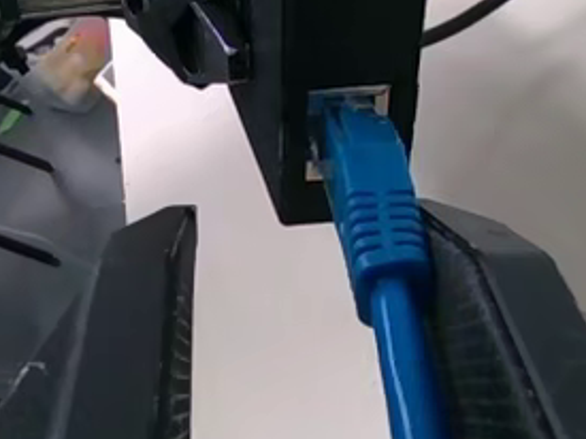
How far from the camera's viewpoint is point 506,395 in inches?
2.70

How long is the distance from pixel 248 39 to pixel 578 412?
85 millimetres

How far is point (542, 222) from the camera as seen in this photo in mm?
246

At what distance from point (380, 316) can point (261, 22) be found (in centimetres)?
5.6

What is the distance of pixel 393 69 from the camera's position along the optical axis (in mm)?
120

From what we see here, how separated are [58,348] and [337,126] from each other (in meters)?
0.057

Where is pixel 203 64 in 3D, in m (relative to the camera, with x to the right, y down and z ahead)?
(-0.015, -0.026, 0.141)

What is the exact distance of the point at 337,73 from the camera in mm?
119

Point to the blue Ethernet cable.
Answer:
(395, 348)

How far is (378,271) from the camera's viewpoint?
0.289ft

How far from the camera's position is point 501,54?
0.298 metres

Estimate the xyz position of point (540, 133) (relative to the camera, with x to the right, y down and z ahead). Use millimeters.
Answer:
(76, -27, 268)

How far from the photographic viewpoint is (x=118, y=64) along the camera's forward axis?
1.594 ft

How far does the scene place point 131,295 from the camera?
0.074m

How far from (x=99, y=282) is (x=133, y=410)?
0.055ft
